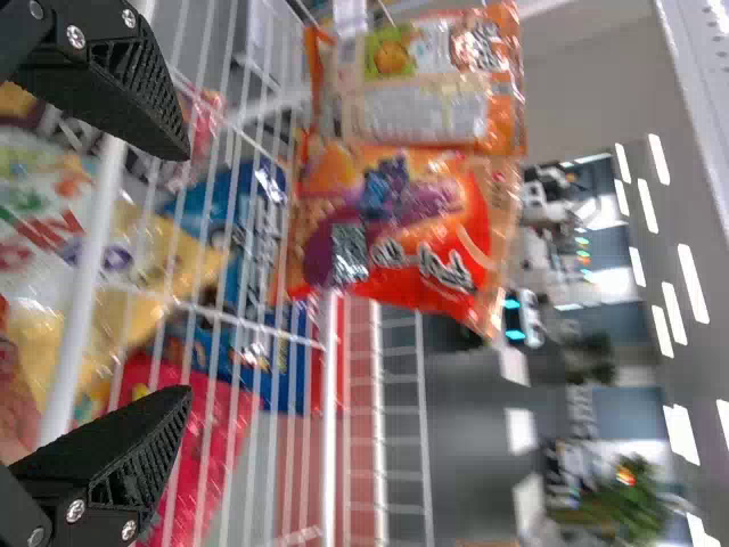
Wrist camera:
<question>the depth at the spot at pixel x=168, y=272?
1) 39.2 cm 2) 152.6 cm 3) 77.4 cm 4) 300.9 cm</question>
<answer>1) 39.2 cm</answer>
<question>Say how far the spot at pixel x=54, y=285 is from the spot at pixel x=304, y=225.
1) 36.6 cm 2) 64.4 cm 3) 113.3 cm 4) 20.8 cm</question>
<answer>4) 20.8 cm</answer>
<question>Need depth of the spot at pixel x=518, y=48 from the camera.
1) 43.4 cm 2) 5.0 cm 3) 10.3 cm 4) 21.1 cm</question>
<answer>1) 43.4 cm</answer>
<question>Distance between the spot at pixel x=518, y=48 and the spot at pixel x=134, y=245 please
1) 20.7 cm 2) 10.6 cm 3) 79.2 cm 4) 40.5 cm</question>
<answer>4) 40.5 cm</answer>
